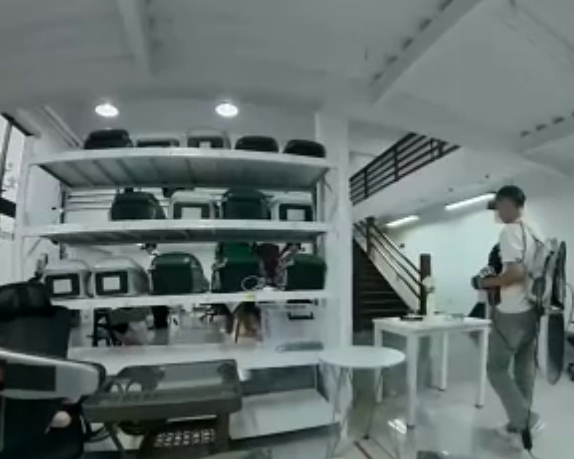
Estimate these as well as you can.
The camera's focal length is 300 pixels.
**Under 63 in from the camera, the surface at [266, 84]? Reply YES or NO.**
NO.

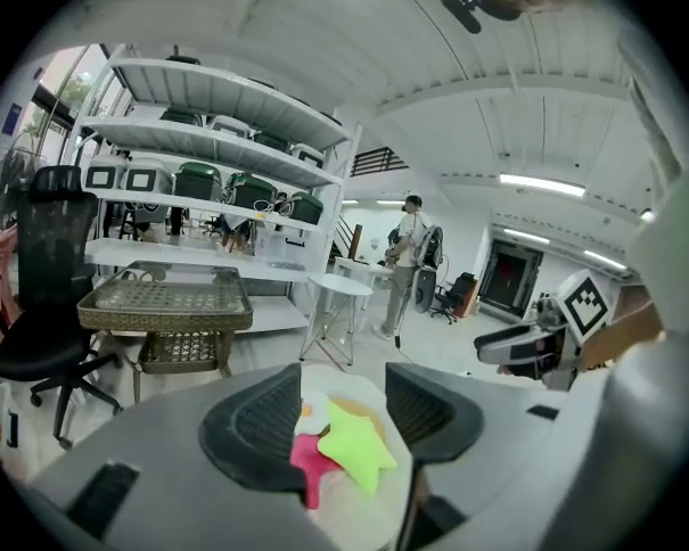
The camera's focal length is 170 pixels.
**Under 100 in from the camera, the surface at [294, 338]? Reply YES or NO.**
YES.

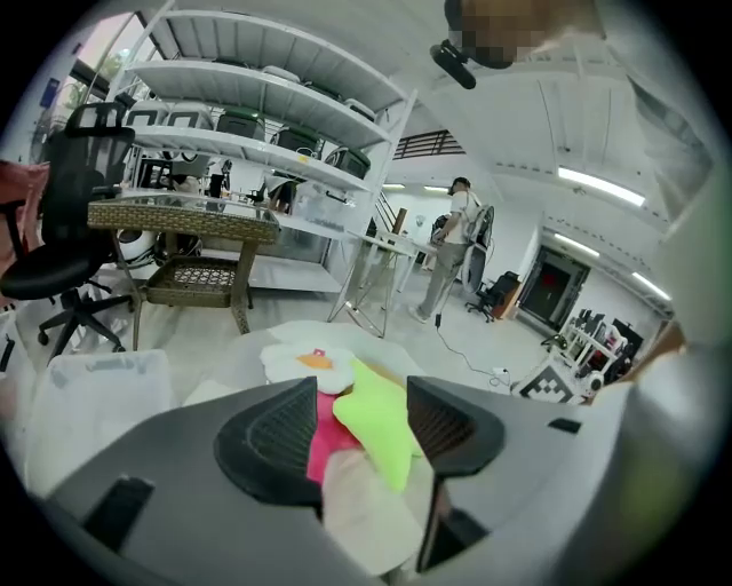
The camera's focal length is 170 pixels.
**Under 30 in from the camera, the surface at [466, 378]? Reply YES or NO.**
NO.

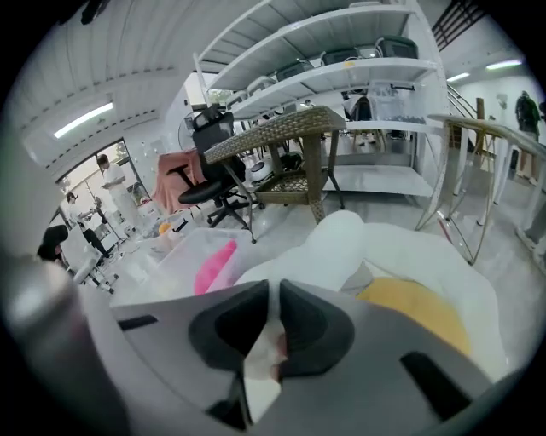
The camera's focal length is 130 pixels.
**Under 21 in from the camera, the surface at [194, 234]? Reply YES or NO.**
NO.

